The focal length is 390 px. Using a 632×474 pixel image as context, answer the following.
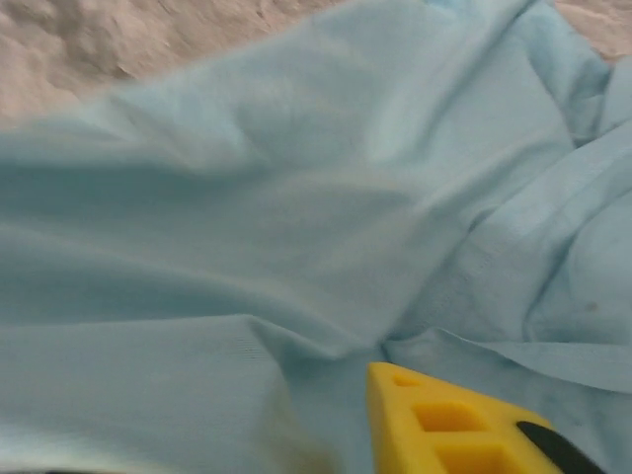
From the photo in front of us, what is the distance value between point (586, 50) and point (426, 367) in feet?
0.831

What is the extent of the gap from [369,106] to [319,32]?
0.260ft

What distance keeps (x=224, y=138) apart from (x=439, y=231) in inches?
5.96

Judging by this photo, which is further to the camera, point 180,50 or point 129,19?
point 129,19

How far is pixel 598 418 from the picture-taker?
18.5cm

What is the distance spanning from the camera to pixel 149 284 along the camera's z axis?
0.192 metres

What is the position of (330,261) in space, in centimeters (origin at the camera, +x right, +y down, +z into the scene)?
(0.7, 1.3, 22.0)

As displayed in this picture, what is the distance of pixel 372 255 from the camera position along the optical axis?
0.220 m

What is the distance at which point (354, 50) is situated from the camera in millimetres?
299

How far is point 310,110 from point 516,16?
0.591 ft

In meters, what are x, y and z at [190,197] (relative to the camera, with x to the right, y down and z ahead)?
(-0.079, -0.024, 0.238)

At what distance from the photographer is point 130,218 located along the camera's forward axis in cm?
22.5

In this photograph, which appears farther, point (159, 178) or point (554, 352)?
point (159, 178)

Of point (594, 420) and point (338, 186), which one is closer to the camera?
point (594, 420)

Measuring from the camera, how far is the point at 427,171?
24.8 cm

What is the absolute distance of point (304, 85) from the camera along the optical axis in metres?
0.284

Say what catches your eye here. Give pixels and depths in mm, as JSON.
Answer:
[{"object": "t-shirt", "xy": [247, 197], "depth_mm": 244}]

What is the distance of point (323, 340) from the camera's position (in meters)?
0.191
